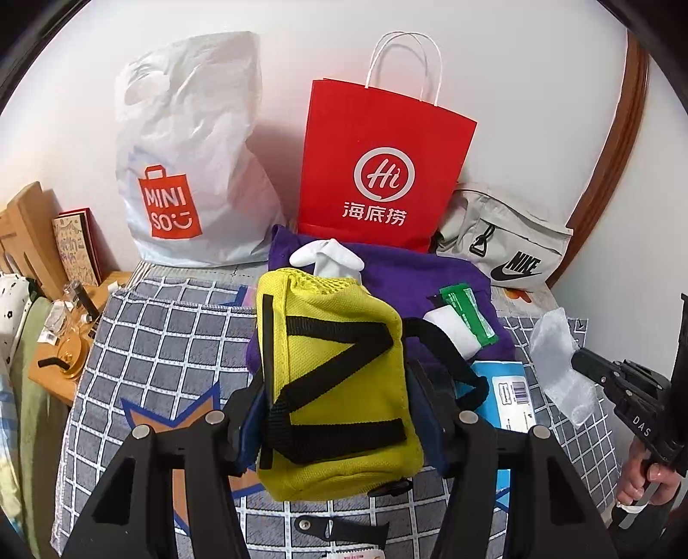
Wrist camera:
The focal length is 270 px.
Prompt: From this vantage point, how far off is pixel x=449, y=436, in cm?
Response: About 6.8 centimeters

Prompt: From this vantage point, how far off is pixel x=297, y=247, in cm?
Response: About 38.5 centimeters

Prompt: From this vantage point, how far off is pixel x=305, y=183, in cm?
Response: About 34.6 centimeters

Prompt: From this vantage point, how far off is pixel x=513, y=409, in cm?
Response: About 23.7 centimeters

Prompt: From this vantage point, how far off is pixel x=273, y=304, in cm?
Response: About 11.4 centimeters

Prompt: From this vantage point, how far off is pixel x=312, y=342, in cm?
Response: About 11.0 centimeters

